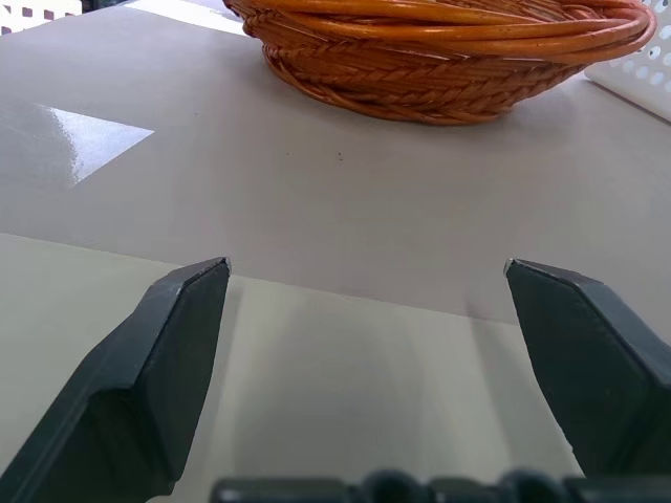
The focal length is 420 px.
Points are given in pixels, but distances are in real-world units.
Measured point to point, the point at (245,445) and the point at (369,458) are 1.1 in apart.
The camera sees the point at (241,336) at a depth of 4.3 in.
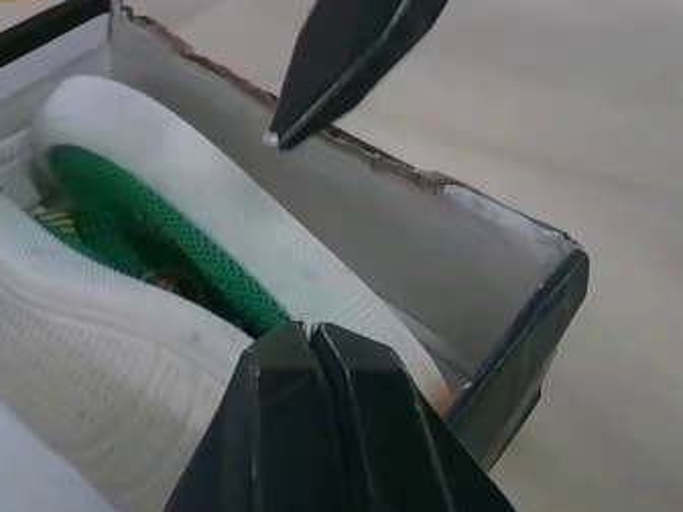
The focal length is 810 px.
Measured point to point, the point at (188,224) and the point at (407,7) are 2.7 in apart.
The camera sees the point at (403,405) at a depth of 2.9 in.
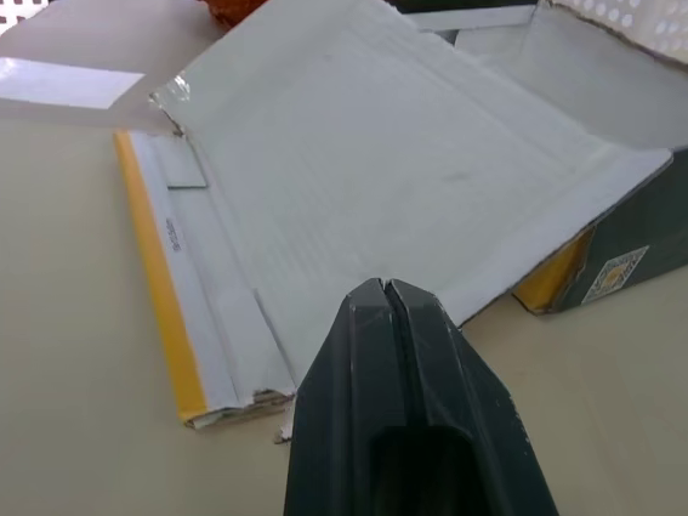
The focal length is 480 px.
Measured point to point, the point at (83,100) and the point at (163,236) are 5.5 in apart.
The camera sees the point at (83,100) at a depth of 9.9 in.
